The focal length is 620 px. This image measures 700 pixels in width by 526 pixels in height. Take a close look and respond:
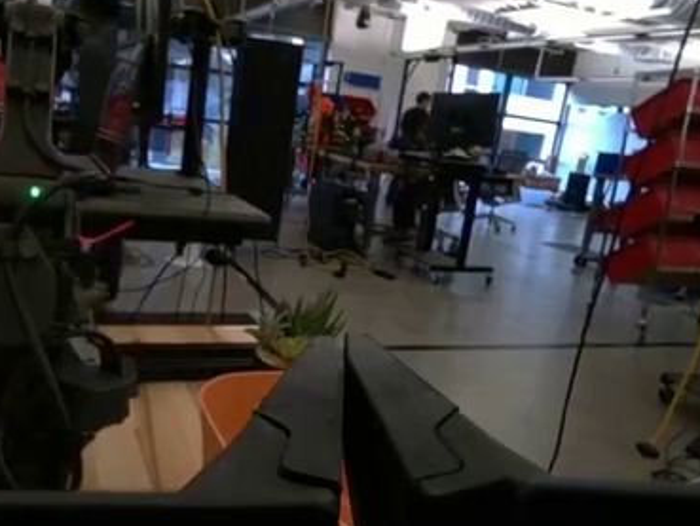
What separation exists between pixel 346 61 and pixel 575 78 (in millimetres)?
2014

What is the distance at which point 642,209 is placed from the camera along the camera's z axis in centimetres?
381.5

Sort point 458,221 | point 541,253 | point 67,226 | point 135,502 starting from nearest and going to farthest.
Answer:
point 135,502
point 67,226
point 458,221
point 541,253

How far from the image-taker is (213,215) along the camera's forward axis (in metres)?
1.055

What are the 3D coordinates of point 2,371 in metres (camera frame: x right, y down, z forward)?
(-0.221, 0.069, 0.369)

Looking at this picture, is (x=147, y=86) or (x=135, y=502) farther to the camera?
(x=147, y=86)

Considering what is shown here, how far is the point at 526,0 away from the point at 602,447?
14.631 feet

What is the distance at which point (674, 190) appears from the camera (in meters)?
3.703

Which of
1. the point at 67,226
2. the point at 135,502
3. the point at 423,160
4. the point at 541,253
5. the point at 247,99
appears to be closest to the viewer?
the point at 135,502

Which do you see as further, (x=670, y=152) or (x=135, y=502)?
(x=670, y=152)

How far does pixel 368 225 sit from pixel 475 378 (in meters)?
2.274

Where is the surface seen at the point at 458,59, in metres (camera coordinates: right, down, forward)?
(0.959, -1.844, 5.776)

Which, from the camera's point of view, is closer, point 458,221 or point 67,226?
point 67,226

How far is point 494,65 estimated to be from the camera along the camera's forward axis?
5.794 metres

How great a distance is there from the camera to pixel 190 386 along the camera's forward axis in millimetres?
722

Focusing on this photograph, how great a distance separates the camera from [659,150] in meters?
3.755

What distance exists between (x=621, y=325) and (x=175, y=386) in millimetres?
3873

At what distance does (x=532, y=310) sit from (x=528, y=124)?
217.7 cm

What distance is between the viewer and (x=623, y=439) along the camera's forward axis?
2660 mm

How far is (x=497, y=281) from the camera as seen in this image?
4.929m

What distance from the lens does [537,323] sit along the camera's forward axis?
4.034 meters

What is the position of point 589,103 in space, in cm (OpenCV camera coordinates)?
(207.5, -140.5, 575.0)

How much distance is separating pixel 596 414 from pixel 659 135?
70.52 inches
